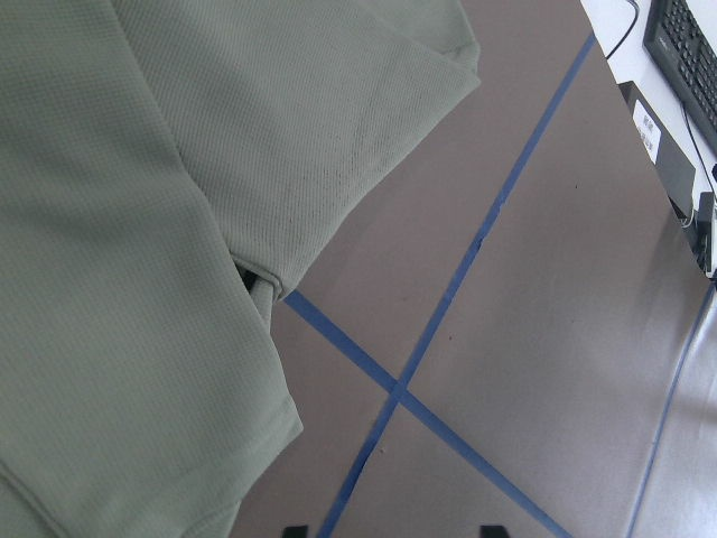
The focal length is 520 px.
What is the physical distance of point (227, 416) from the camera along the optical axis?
0.882 ft

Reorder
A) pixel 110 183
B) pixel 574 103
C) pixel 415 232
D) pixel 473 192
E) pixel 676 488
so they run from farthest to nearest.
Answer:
pixel 676 488 → pixel 574 103 → pixel 473 192 → pixel 415 232 → pixel 110 183

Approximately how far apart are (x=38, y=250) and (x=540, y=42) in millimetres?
420

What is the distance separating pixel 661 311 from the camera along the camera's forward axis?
61.7 centimetres

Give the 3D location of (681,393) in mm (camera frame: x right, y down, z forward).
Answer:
(410, 155, 660)

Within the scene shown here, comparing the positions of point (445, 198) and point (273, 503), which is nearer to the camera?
point (273, 503)

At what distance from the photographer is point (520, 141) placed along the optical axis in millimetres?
435

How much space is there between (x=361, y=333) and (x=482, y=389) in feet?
0.436

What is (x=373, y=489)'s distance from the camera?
338 mm

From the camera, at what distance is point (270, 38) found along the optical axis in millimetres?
283

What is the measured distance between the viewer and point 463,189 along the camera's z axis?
390 millimetres

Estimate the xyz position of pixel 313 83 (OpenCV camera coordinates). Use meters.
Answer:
(-0.027, -0.110, 0.305)

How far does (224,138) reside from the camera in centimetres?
26.9

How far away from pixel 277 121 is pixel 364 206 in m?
0.078

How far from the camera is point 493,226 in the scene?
1.357 ft

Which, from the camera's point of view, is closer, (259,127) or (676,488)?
(259,127)

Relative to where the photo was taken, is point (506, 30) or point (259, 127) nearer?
point (259, 127)

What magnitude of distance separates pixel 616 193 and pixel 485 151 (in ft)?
0.711

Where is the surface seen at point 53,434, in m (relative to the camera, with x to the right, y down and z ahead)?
(-0.131, 0.070, 0.223)

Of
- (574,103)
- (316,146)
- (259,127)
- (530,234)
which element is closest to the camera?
(259,127)

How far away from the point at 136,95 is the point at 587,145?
1.376 feet

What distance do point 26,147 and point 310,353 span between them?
17.4 cm

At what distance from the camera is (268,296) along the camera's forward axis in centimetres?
26.3
